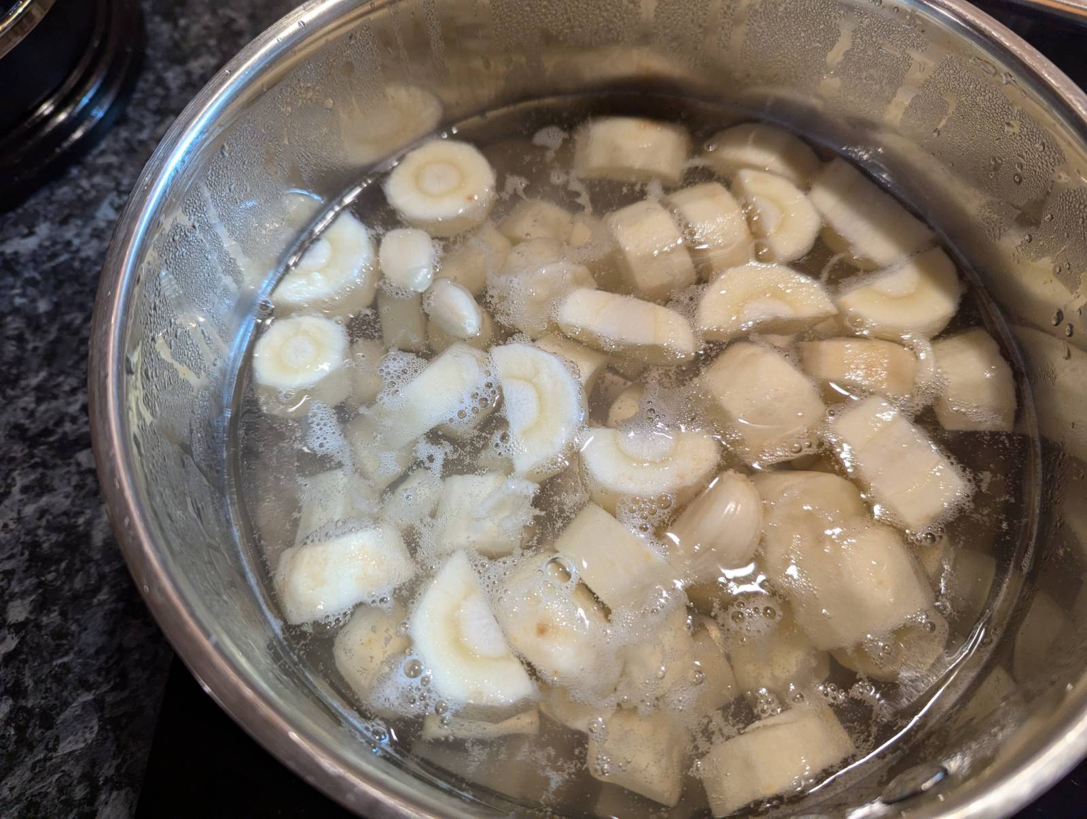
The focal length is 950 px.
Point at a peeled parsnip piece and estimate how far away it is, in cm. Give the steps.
Pixel: (837, 559)
Endpoints: (768, 474), (891, 629)
Size in pixels = √((891 − 768)² + (629 − 474)²) = 198 px
Real size ≈ 4.6 cm
Depth = focal length × real size / size in pixels = 950 × 4.6 / 198 = 22.1 cm
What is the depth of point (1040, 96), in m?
0.23
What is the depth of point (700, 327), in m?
0.25
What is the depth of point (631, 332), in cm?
24.4
